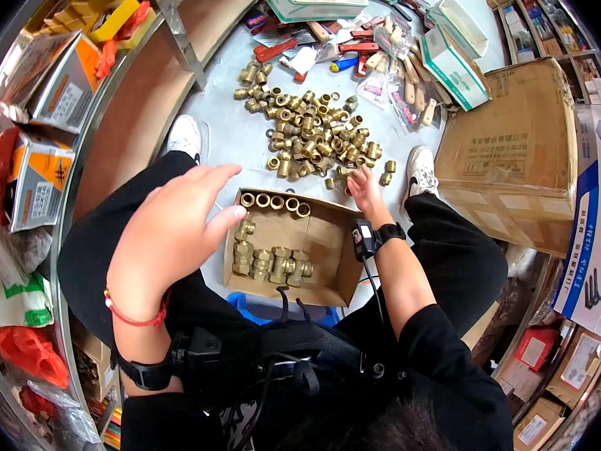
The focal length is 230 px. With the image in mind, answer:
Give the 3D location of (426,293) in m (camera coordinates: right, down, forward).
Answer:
(0.171, 0.091, 0.269)

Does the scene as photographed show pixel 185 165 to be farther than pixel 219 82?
No

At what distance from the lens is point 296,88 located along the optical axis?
0.544m

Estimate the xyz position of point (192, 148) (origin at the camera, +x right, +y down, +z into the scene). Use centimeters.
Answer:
(-24.5, -17.9, 46.8)

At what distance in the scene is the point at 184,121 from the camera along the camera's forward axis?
469 millimetres

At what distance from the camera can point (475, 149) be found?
0.483 meters

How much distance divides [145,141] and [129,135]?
0.055 m

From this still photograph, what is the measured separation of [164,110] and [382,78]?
1.957 ft

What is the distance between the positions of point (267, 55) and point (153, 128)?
0.344 m

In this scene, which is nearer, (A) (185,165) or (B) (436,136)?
(A) (185,165)

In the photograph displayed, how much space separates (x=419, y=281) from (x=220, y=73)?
0.652m

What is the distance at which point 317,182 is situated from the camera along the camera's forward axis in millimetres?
591

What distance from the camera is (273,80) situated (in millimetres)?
535

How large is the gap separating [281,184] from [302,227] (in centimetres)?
11.9

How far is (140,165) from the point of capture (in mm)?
395

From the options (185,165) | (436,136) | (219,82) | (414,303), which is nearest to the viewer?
(414,303)

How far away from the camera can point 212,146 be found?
0.531 metres

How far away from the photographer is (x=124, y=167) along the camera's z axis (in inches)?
15.44

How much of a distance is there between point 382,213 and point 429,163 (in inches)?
12.43

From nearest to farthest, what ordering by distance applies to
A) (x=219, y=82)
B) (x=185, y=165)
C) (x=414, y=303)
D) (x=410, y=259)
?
(x=414, y=303) → (x=410, y=259) → (x=185, y=165) → (x=219, y=82)

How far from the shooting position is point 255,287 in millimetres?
534

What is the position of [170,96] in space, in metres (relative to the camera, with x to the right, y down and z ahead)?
(-0.284, -0.286, 0.391)
